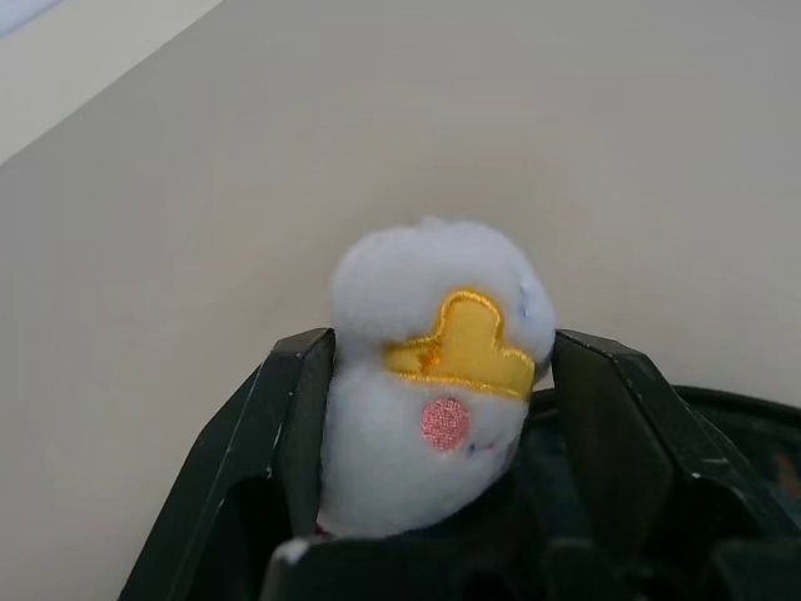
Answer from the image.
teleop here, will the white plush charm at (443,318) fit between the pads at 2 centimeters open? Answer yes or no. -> no
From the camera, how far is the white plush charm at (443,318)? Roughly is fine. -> It's roughly 8 centimeters from the lens.
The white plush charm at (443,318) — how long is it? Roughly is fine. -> Roughly 6 centimeters.
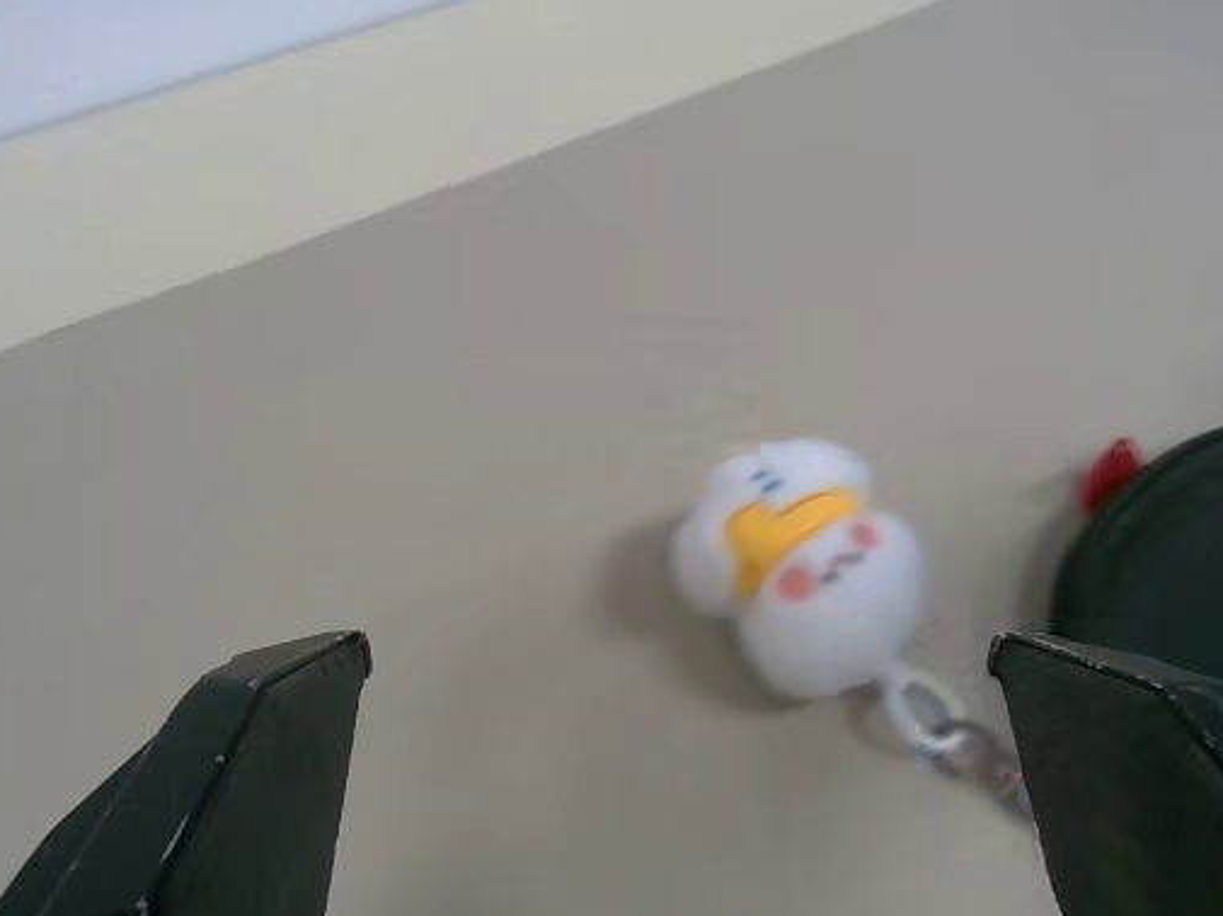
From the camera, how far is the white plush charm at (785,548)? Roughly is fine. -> It's roughly 22 centimeters from the lens.
